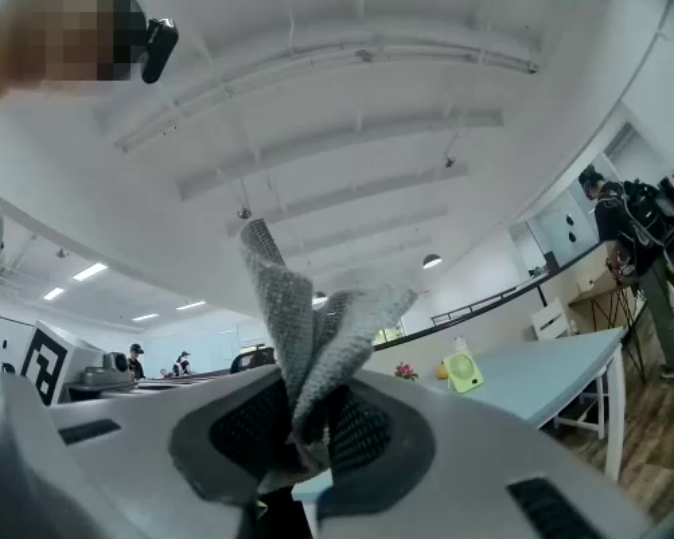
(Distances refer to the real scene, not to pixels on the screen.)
### Estimate the distance that separates point <466, 127> and point <145, 260>.
I get 5.11 meters.

### Tell me if point <145, 260> is farther away than point <447, 133>.
No.

### For this photo, is point <466, 127> or point <380, 178> closer to the camera?
That would be point <466, 127>.

### What's the distance from my viewpoint to point <347, 122>?
2.36 meters from the camera.

